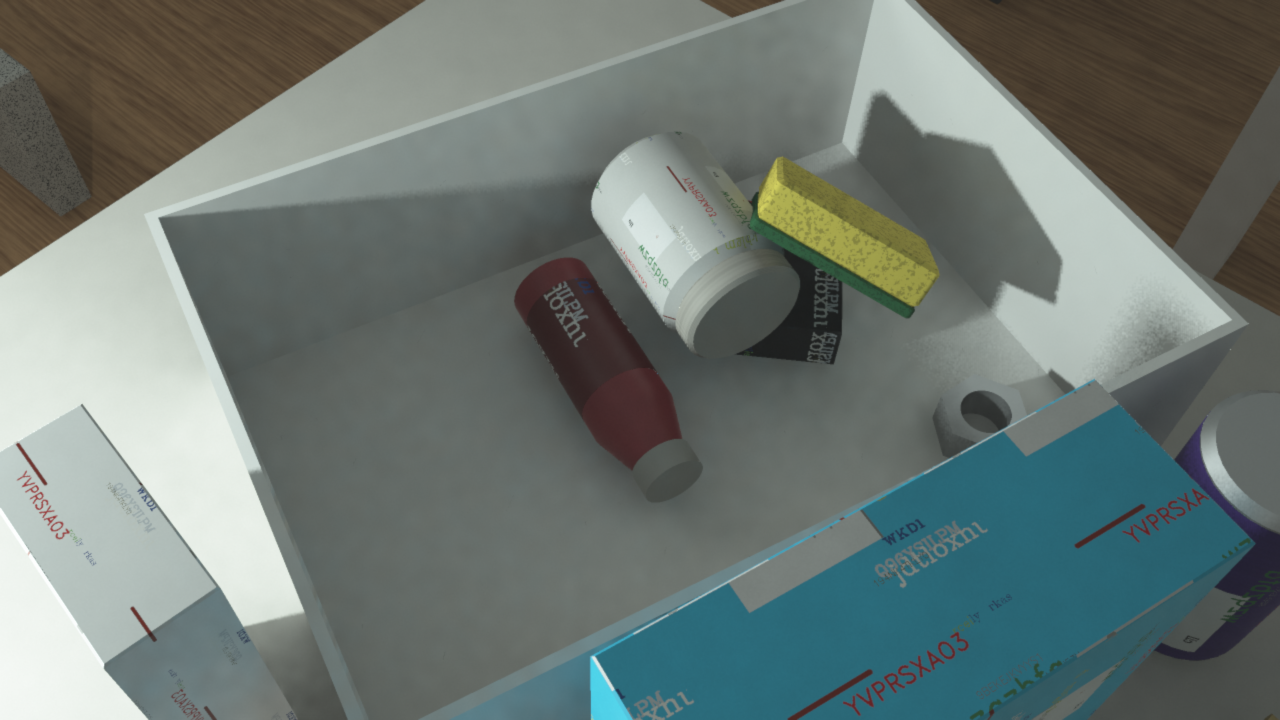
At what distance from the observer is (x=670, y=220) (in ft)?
1.813

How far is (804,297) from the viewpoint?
23.93 inches

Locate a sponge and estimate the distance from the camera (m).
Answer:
[843,237], 0.542 m

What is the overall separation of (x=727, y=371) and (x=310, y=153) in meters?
0.281

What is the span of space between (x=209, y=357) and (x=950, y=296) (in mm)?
380

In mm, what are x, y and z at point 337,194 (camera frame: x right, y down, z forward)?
(-138, -75, 548)

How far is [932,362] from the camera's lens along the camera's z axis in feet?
2.035

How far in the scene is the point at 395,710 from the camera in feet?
1.660

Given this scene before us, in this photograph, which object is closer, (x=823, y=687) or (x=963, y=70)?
(x=823, y=687)

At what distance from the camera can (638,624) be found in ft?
1.335

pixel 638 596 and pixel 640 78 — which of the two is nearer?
pixel 638 596

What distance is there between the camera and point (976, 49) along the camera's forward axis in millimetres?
2154

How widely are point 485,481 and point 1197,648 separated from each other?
32.4 cm

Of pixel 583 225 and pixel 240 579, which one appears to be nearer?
pixel 240 579

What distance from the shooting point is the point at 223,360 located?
593mm

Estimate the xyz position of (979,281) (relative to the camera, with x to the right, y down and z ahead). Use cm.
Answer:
(18.1, -4.2, 64.1)

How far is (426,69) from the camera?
0.745 meters

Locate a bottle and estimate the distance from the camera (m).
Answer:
[607,376], 0.559 m

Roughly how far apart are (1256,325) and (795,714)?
0.478 meters
